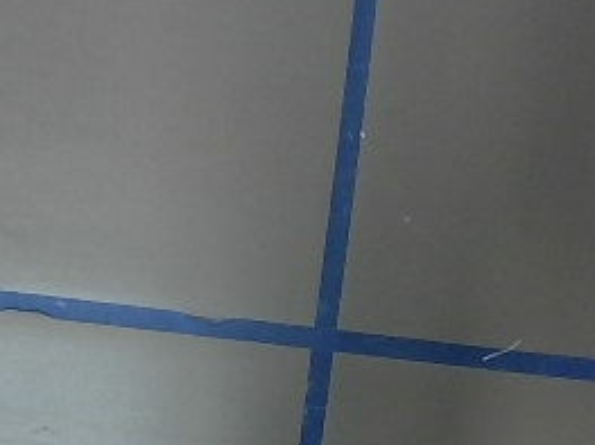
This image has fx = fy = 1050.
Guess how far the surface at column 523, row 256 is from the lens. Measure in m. ~0.478 m
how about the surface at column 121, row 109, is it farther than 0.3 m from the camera yes
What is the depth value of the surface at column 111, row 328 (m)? ~0.460 m
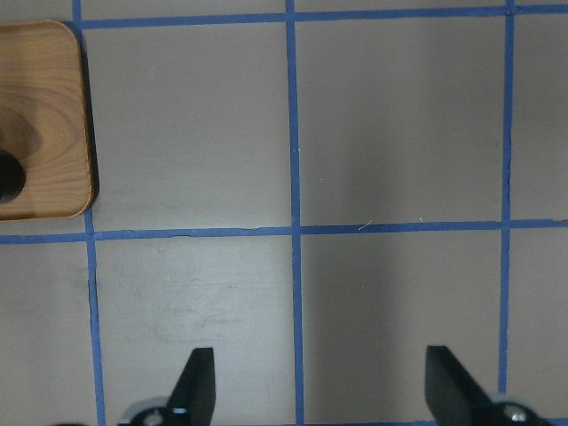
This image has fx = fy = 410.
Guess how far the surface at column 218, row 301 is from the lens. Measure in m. ~0.484 m
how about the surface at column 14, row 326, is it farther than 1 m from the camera no
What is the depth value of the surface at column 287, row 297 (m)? ~0.482 m
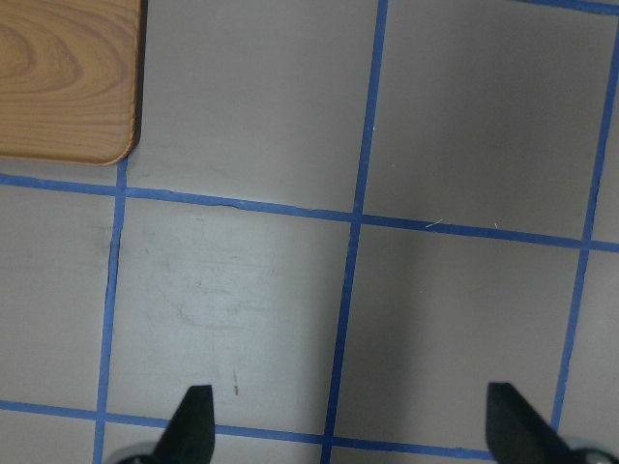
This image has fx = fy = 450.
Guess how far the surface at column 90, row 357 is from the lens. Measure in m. ~0.467 m
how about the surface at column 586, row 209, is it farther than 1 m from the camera no
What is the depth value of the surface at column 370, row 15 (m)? ~0.445 m
